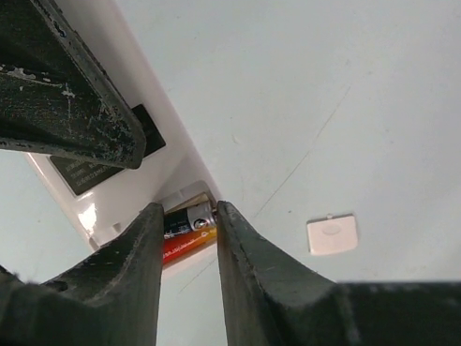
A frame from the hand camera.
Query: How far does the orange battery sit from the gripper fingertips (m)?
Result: 0.016 meters
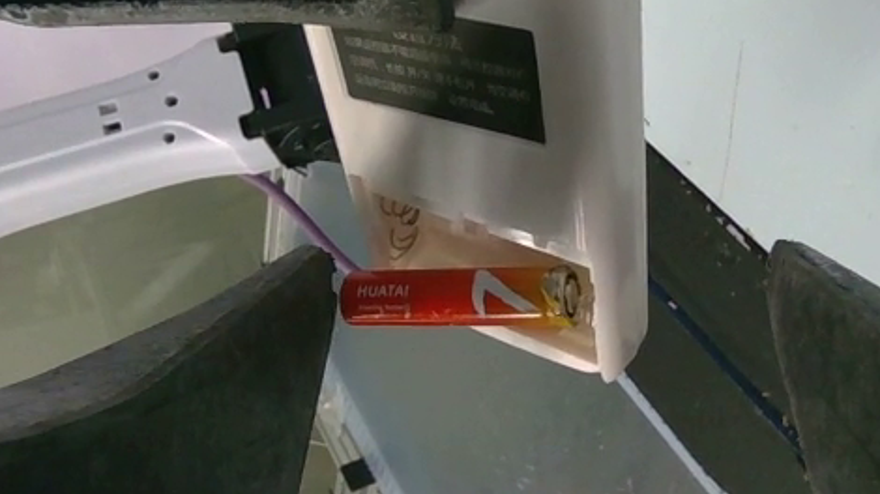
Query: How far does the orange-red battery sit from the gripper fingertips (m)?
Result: 0.019 meters
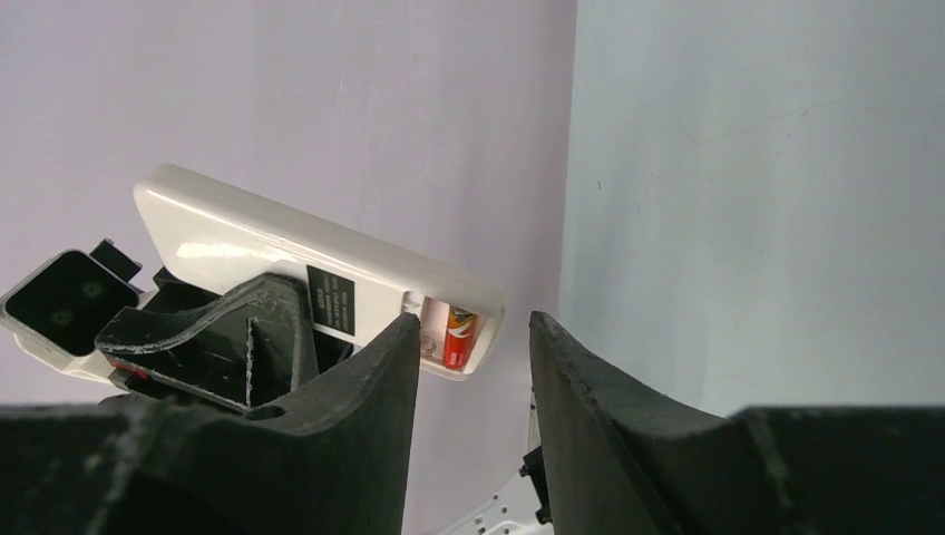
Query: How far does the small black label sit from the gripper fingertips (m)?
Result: 0.053 meters
